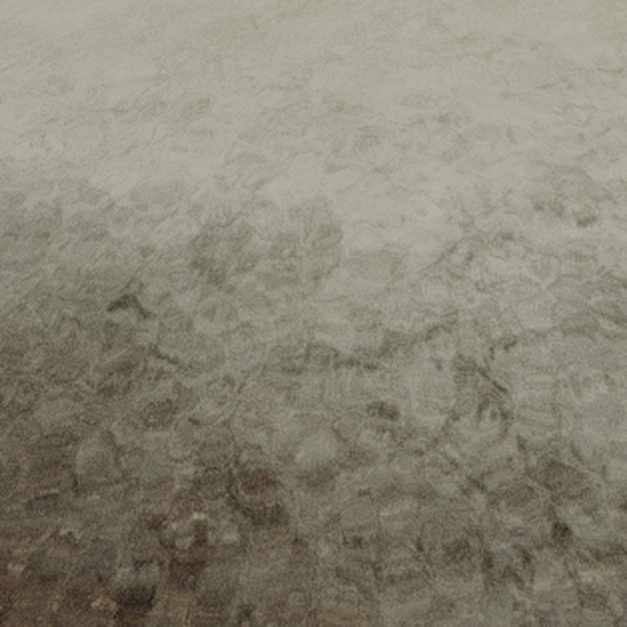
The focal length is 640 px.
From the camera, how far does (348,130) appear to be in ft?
19.9

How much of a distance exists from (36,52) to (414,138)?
6026 millimetres

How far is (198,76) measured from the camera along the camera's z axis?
7328 millimetres

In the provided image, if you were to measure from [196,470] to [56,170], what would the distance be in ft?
12.7

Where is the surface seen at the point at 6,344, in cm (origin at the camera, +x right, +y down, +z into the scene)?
(-220, 19, 454)

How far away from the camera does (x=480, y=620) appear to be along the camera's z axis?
3085 mm

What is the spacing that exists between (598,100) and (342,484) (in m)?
4.50

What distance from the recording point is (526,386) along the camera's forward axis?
12.7 ft

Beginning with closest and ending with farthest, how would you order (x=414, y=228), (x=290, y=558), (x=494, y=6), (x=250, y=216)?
(x=290, y=558), (x=414, y=228), (x=250, y=216), (x=494, y=6)

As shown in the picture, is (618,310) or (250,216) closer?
(618,310)

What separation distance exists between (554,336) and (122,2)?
8902 millimetres

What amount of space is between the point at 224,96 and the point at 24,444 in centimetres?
442

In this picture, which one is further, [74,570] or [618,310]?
[618,310]

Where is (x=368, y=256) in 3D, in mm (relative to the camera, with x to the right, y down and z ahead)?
(394, -454, 4762)

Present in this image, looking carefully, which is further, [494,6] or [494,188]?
[494,6]

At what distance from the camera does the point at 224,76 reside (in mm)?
7238

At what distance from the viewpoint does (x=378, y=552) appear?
332 cm

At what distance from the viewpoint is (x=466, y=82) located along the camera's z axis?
6.46 metres

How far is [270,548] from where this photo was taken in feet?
11.1

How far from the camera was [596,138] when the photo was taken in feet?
18.0

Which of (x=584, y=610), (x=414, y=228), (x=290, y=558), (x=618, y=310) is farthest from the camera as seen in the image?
(x=414, y=228)

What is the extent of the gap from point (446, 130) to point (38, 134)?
442 centimetres

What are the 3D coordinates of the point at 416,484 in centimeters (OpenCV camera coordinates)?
(51, 83, 352)
